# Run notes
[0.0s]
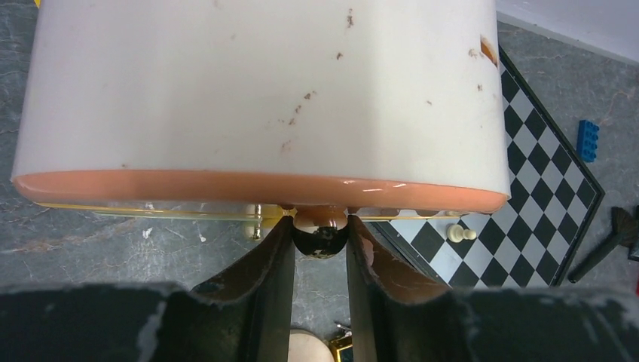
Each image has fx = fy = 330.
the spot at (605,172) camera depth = 546 millimetres.
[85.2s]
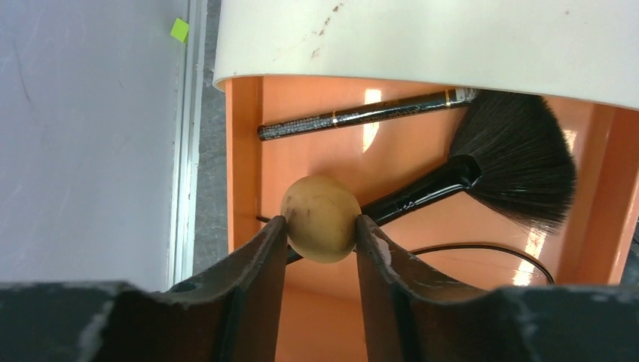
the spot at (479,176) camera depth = 158 millimetres.
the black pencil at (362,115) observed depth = 168 millimetres.
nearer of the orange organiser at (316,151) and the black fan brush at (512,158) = The black fan brush.
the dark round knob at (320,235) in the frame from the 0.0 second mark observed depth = 129 millimetres.
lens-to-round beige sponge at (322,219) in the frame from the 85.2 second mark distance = 145 millimetres.
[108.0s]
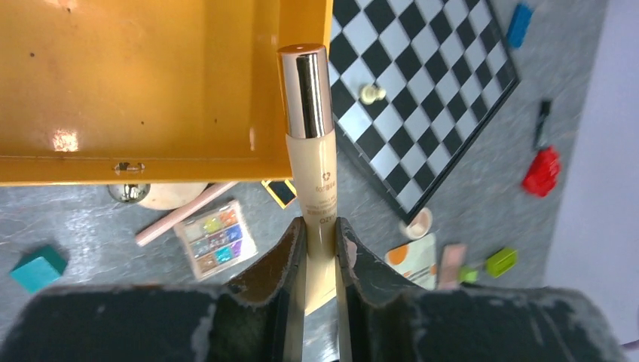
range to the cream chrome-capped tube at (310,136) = 105 millimetres.
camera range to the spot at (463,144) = 495 millimetres.
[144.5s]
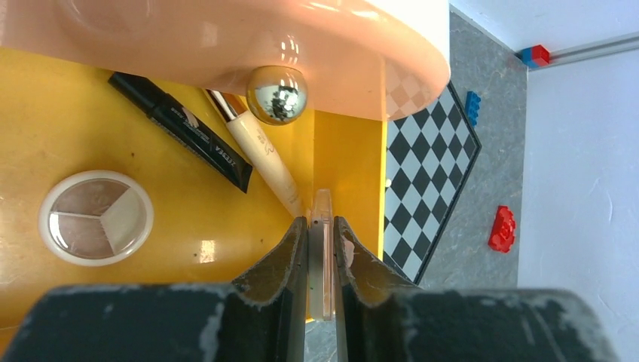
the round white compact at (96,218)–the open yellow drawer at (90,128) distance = 49 millimetres.
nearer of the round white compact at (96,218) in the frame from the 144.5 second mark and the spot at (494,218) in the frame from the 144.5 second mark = The round white compact at (96,218) in the frame from the 144.5 second mark.
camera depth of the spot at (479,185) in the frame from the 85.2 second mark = 160 millimetres.
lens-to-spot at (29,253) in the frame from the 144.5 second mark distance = 160 millimetres.
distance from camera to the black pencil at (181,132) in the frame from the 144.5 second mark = 187 millimetres.
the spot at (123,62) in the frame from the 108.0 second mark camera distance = 206 millimetres.
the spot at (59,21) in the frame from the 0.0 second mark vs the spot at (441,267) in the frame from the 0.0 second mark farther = The spot at (441,267) in the frame from the 0.0 second mark.
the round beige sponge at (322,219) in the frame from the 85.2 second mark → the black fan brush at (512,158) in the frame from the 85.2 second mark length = 94 millimetres.
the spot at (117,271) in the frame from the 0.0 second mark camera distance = 279 millimetres.
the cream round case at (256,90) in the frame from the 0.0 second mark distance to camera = 88 millimetres.
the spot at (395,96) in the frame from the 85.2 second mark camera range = 166 millimetres.
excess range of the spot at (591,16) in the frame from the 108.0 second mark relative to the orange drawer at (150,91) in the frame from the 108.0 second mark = 412 millimetres.
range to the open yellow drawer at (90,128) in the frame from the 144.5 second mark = 173 millimetres.
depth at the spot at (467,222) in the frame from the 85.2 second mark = 172 millimetres.
